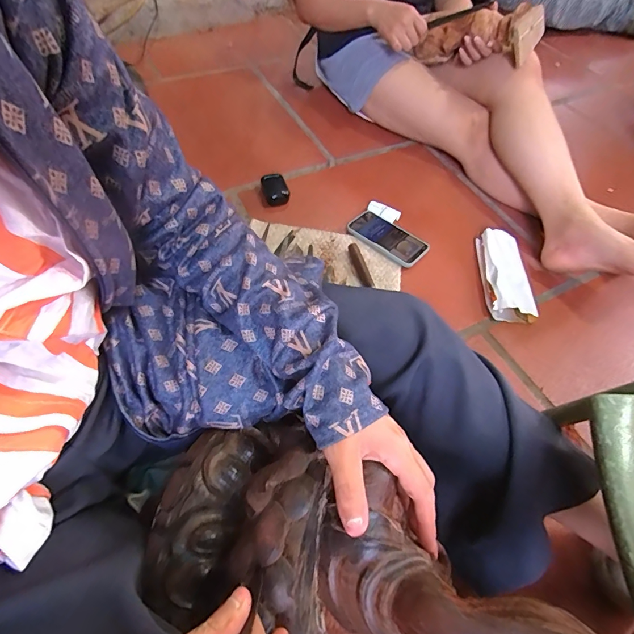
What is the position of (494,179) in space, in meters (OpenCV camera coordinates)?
(0.385, -0.298, 0.862)

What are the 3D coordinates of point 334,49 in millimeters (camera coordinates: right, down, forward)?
(41, -656, 968)

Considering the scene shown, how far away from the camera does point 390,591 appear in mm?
255

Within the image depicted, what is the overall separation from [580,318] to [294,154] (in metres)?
0.699

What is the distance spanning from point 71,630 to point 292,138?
971 mm

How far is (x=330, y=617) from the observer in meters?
0.277

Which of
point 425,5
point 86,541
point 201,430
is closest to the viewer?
point 86,541

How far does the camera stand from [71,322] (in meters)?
0.241

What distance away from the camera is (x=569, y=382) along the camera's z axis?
630 millimetres

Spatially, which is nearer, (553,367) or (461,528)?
(461,528)

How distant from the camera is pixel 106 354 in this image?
13.29 inches

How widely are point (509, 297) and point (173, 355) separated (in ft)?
1.891

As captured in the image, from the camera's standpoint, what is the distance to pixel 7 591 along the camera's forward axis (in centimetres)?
25.1

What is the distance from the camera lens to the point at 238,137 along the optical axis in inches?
39.54

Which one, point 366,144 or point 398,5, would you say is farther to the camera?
point 366,144

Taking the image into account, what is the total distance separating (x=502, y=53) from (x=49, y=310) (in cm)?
93.6

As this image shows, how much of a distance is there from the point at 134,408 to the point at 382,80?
2.916ft

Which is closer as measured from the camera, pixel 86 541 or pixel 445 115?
pixel 86 541

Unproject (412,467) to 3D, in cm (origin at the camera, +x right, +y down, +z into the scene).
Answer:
(7.0, 11.0, 29.0)

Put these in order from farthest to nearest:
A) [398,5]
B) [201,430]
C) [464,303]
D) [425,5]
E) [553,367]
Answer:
[425,5] > [398,5] > [464,303] > [553,367] > [201,430]

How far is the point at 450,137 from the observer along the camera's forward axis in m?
0.889

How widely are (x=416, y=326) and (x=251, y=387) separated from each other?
175 mm

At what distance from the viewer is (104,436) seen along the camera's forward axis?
0.328m
